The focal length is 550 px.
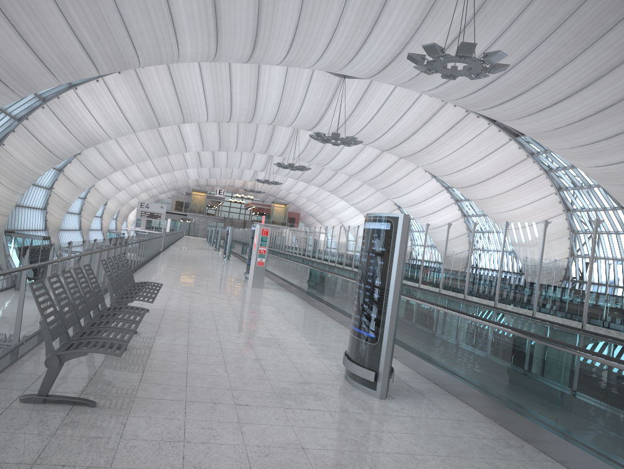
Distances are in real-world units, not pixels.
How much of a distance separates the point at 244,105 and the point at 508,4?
24122 mm

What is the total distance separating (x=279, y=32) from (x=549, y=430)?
25.9 metres

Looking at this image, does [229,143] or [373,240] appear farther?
[229,143]

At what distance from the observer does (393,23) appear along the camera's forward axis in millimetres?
26602

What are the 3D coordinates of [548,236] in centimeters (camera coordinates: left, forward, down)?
(-320, 745, 3)

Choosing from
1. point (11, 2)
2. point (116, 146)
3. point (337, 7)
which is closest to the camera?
point (11, 2)

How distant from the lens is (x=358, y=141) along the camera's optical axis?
40049 mm

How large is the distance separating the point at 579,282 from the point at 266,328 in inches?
184

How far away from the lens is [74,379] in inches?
190

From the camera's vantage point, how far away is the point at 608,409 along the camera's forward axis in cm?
407

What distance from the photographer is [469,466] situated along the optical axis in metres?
4.01

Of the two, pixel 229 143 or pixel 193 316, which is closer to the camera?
pixel 193 316

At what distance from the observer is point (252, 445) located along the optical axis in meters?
3.84

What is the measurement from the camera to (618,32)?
25776 millimetres

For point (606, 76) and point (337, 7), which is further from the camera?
point (606, 76)

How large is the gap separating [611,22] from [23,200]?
159 feet

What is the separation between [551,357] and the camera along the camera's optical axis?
4757 millimetres

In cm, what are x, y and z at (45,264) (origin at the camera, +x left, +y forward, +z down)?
(280, 578, 32)

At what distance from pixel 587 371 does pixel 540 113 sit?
31.2m

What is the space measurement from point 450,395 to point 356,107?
132 ft

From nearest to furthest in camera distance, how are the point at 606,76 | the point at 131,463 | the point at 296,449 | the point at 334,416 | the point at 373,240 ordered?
the point at 131,463, the point at 296,449, the point at 334,416, the point at 373,240, the point at 606,76

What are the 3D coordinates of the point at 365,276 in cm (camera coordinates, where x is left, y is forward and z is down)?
(-58, 597, 46)

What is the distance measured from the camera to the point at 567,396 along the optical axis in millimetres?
4500
